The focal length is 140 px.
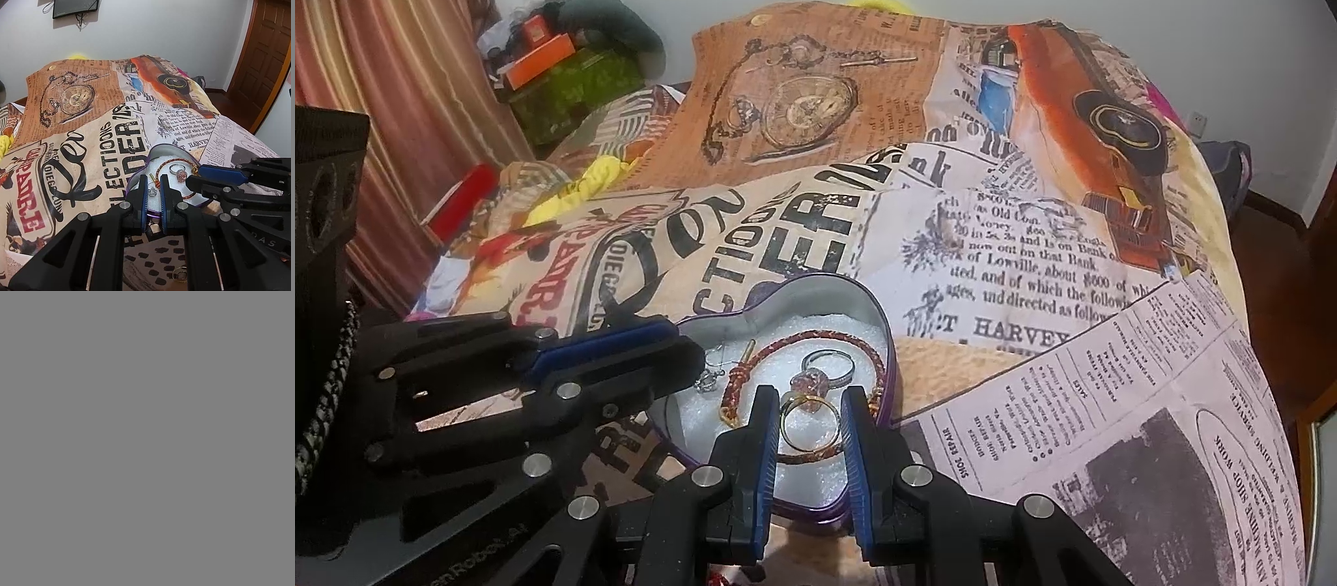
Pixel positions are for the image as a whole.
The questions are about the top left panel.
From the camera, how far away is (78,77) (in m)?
0.432

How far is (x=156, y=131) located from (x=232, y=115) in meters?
1.728

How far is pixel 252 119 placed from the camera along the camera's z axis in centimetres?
143.2

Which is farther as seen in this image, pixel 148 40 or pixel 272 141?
pixel 148 40

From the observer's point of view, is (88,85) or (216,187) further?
(88,85)

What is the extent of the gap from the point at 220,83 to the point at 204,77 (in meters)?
0.398

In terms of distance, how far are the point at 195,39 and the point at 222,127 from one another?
4.913ft

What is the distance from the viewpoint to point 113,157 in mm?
193

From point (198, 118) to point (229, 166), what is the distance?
0.126 metres

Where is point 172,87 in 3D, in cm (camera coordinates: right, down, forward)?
(11.6, -25.3, 55.6)

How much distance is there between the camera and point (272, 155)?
209mm

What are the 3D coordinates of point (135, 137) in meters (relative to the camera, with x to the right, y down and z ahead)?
(-0.017, -0.012, 0.222)

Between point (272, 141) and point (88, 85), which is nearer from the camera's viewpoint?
point (88, 85)

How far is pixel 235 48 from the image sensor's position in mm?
1280

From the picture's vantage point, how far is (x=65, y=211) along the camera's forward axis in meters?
0.136

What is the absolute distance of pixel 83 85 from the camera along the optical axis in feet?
1.402

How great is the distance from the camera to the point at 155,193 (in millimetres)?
143
